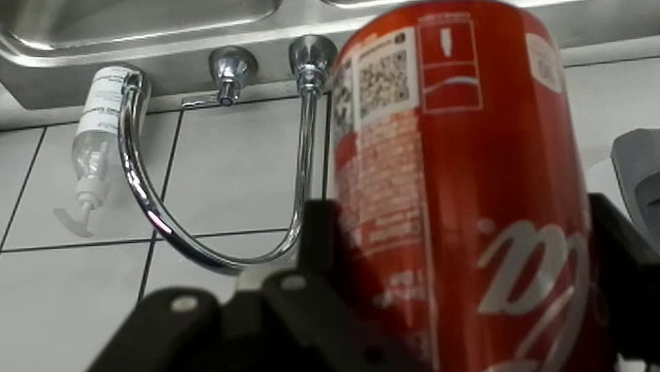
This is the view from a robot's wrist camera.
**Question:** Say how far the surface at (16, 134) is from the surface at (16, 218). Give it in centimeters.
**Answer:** 14.8cm.

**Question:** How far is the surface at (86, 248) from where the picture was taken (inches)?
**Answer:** 31.0in.

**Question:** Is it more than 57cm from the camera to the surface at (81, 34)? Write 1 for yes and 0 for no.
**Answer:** 1

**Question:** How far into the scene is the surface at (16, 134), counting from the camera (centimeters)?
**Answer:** 92.7cm.

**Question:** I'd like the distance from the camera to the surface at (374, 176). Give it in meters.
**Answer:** 0.142m.

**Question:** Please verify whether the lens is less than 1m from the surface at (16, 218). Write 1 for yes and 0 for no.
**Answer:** 1

